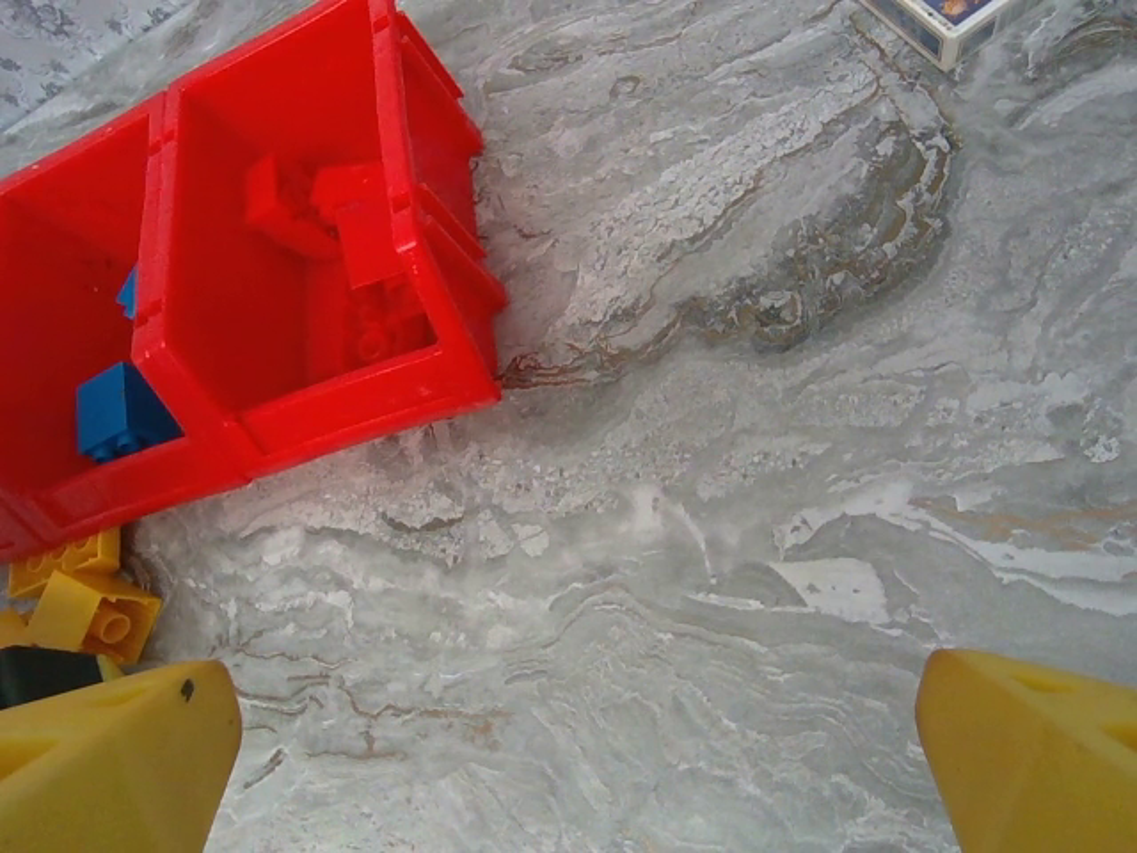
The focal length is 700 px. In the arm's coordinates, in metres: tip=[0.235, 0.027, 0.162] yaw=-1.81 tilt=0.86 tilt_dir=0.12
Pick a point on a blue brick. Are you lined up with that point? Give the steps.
Blue brick: pixel (123, 414)
Going straight down, the gripper lands at: (755, 680)
Gap right in the image ~ -0.275 m
Gap up in the image ~ 0.120 m
Image right, in the arm's axes = (cos(yaw), sin(yaw)) = (cos(-1.81), sin(-1.81)) = (-0.237, -0.972)
Image up, in the arm's axes = (-sin(yaw), cos(yaw)) = (0.972, -0.237)
Move = gap right * image right + gap up * image up = -0.275 * (-0.237, -0.972) + 0.120 * (0.972, -0.237) = (0.182, 0.239) m
Target = tip + move = (0.235, 0.027) + (0.182, 0.239) = (0.417, 0.266) m
Distance to move = sqrt(0.182**2 + 0.239**2) = 0.300 m
Lined up (within 0.02 m)? 0.300 >= 0.02, so no
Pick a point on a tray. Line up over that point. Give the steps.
Tray: pixel (322, 418)
Going straight down, the gripper lands at: (755, 680)
Gap right in the image ~ -0.147 m
Gap up in the image ~ 0.097 m
Image right, in the arm's axes = (cos(yaw), sin(yaw)) = (cos(-1.81), sin(-1.81)) = (-0.237, -0.972)
Image up, in the arm's axes = (-sin(yaw), cos(yaw)) = (0.972, -0.237)
Move = gap right * image right + gap up * image up = -0.147 * (-0.237, -0.972) + 0.097 * (0.972, -0.237) = (0.129, 0.120) m
Target = tip + move = (0.235, 0.027) + (0.129, 0.120) = (0.364, 0.147) m
Distance to move = sqrt(0.129**2 + 0.120**2) = 0.176 m
Lined up before the move (within 0.02 m)? 0.176 >= 0.02, so no
